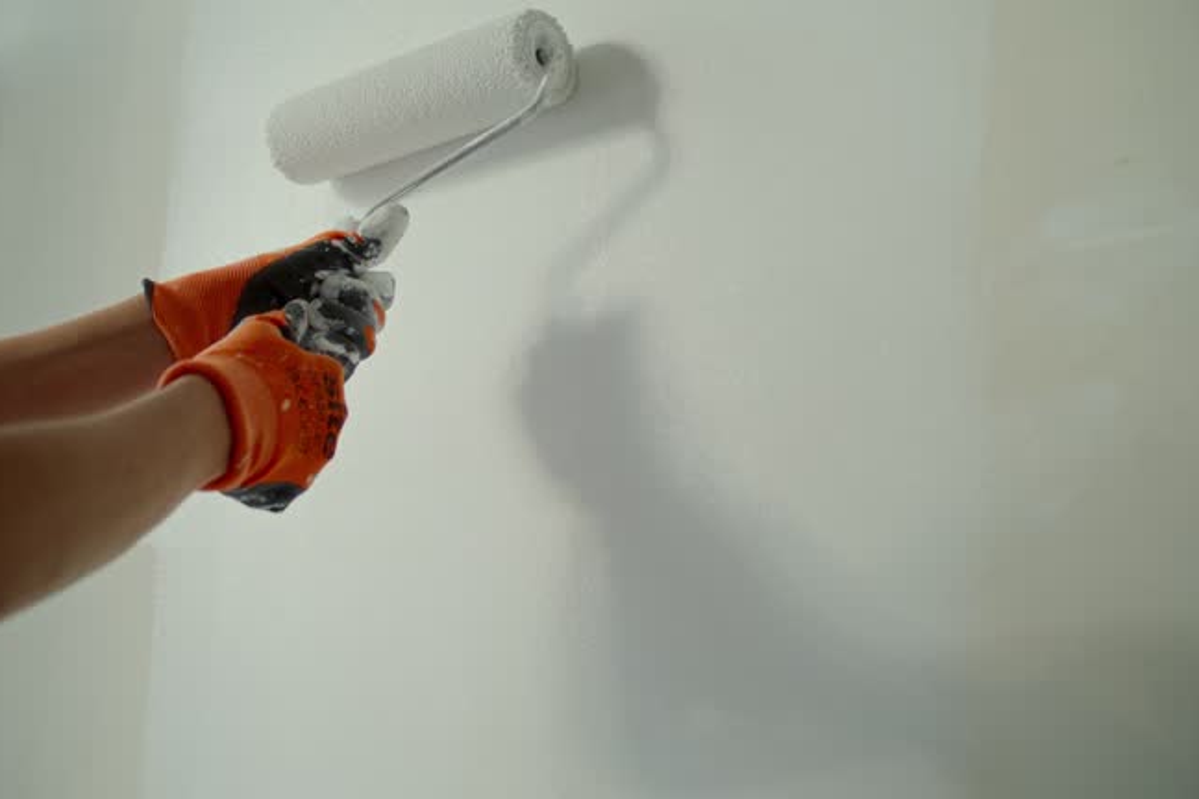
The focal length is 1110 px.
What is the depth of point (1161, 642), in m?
0.591
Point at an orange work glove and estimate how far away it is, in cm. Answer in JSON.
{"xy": [271, 282], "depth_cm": 74.0}
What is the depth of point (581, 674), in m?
0.747
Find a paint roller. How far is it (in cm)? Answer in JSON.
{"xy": [426, 104], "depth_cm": 79.5}
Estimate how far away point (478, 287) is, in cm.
83.5
